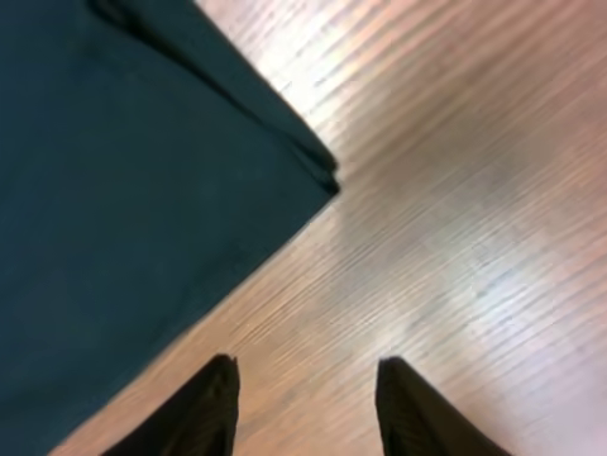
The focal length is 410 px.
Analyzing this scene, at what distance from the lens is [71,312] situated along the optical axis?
10.72 inches

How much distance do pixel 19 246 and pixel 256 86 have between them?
0.184 metres

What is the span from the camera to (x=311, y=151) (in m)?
0.214

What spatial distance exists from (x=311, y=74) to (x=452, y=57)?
66 millimetres

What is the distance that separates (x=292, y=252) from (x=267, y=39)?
11.2 cm

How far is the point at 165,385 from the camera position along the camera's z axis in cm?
28.5

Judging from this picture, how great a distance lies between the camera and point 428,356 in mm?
249

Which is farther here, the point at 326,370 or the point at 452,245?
the point at 326,370

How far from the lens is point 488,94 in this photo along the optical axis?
193 millimetres

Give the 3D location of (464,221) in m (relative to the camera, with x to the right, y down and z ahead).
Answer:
(0.085, -0.004, 0.216)

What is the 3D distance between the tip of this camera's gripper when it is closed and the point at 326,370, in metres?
0.177

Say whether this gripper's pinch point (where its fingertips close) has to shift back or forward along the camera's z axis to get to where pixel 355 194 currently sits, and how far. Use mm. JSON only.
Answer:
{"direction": "forward", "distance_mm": 124}

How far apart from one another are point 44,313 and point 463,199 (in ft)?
0.901

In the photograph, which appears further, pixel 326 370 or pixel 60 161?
pixel 326 370

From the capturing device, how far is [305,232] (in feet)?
0.756

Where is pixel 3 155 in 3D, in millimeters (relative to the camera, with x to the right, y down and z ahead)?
(-175, -42, 238)

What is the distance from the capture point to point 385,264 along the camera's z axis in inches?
9.10

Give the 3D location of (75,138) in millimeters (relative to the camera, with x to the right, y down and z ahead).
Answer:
(-127, -50, 228)

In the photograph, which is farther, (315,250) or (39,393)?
(39,393)

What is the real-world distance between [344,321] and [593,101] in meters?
0.170

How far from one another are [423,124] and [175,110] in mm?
128

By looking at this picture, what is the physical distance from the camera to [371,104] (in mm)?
201

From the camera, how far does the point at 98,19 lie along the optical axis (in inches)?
8.01

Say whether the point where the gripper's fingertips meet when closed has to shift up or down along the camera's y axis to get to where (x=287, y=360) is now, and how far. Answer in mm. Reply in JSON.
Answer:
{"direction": "down", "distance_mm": 50}

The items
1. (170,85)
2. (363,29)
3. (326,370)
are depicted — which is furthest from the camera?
(326,370)

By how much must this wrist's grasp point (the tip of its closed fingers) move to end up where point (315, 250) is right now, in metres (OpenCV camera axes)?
(0.007, -0.022, 0.139)

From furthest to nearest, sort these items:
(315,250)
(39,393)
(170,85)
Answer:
(39,393), (315,250), (170,85)
